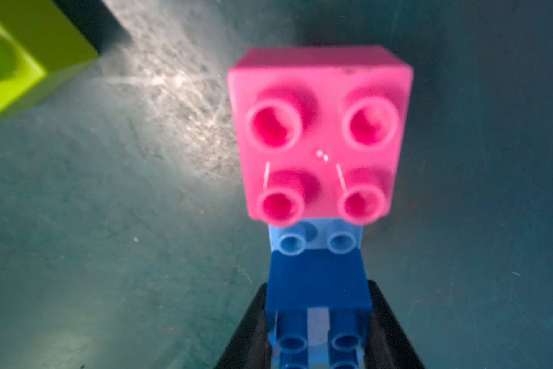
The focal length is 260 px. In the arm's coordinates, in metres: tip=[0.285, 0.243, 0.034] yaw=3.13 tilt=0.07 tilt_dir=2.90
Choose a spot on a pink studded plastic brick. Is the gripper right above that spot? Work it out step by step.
Pink studded plastic brick: pixel (301, 107)
Where the gripper would land: (312, 309)
Offset right in the picture ≈ -0.004 m
Offset up in the picture ≈ 0.073 m
Picture right, in the arm's axes = (cos(yaw), sin(yaw)) = (cos(3.13), sin(3.13)) = (-1.000, 0.012)
Picture up, in the arm's axes = (-sin(yaw), cos(yaw)) = (-0.012, -1.000)
Move = offset right × picture right + offset up × picture up = -0.004 × (-1.000, 0.012) + 0.073 × (-0.012, -1.000) = (0.003, -0.073) m
Goal = tip + move = (0.285, 0.243) + (0.003, -0.073) = (0.288, 0.170) m
Distance to move = √(0.003² + (-0.073)²) = 0.073 m
Lined up (within 0.02 m)? 0.073 ≥ 0.02, so no
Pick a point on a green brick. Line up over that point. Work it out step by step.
Green brick: pixel (17, 49)
Where the gripper would land: (312, 309)
Offset right in the picture ≈ -0.066 m
Offset up in the picture ≈ 0.082 m
Picture right, in the arm's axes = (cos(yaw), sin(yaw)) = (cos(3.13), sin(3.13)) = (-1.000, 0.012)
Picture up, in the arm's axes = (-sin(yaw), cos(yaw)) = (-0.012, -1.000)
Move = offset right × picture right + offset up × picture up = -0.066 × (-1.000, 0.012) + 0.082 × (-0.012, -1.000) = (0.065, -0.083) m
Goal = tip + move = (0.285, 0.243) + (0.065, -0.083) = (0.350, 0.160) m
Distance to move = √(0.065² + (-0.083)²) = 0.105 m
Lined up already (within 0.02 m)? 0.105 ≥ 0.02, so no
